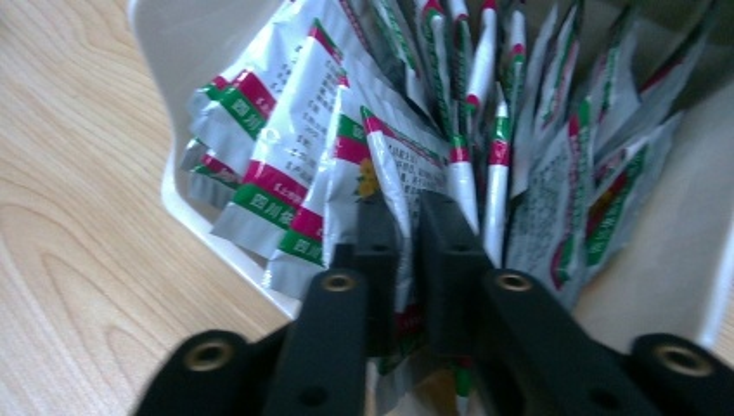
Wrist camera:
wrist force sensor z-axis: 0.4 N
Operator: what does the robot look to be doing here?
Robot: picking a packet from a container
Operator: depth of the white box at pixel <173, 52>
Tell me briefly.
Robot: I'd say 10.8 centimeters.
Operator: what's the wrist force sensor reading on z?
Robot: The wrist force sensor reads 0.4 N on the z-axis.
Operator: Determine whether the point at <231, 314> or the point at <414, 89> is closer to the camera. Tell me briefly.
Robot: That's the point at <414, 89>.
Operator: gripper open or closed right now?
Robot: nearly closed
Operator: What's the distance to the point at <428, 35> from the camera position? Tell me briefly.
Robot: Close to 11.8 centimeters.
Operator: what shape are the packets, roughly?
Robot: flat and rectangular
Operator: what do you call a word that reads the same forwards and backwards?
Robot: a palindrome
